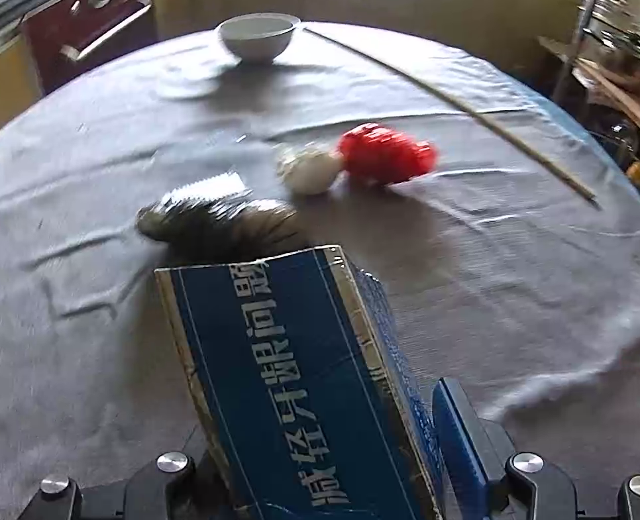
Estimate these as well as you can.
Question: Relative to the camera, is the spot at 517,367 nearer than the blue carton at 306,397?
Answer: no

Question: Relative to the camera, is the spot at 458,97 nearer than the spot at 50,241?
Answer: no

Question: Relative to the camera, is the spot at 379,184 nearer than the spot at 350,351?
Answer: no

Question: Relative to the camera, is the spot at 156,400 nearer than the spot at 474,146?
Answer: yes

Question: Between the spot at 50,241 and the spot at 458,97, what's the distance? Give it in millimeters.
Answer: ~512 mm

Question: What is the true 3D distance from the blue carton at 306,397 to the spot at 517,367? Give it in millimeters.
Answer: ~226 mm

